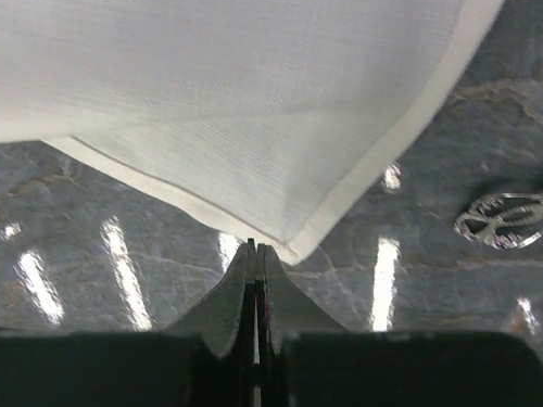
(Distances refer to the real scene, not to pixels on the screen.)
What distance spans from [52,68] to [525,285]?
0.20 metres

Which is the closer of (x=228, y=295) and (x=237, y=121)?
(x=228, y=295)

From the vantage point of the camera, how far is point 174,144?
16.5 centimetres

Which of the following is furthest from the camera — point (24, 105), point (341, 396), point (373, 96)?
point (24, 105)

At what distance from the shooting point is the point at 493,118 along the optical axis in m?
0.14

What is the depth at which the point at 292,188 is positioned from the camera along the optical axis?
16.7 centimetres

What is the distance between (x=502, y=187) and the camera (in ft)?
0.49

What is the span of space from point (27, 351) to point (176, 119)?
13.3 centimetres

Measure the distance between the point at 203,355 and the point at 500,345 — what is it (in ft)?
0.08

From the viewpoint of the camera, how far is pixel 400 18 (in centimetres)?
12.6

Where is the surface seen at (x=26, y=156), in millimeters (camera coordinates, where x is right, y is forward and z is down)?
(-107, 182, -20)

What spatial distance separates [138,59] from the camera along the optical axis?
148 millimetres

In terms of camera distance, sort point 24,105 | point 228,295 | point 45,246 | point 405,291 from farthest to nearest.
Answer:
1. point 45,246
2. point 405,291
3. point 24,105
4. point 228,295

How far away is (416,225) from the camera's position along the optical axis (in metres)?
0.17

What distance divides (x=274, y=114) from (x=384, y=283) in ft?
0.29

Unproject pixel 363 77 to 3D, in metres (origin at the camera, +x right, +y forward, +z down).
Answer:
(0.030, 0.138, -0.041)

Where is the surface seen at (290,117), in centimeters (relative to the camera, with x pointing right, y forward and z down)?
(0.7, 15.0, -3.0)

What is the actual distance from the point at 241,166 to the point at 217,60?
41mm

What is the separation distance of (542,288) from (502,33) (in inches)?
4.15

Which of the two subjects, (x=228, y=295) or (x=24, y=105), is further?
(x=24, y=105)

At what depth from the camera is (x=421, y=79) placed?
0.441ft

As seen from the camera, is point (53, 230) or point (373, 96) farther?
point (53, 230)

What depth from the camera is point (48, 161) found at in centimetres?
18.1
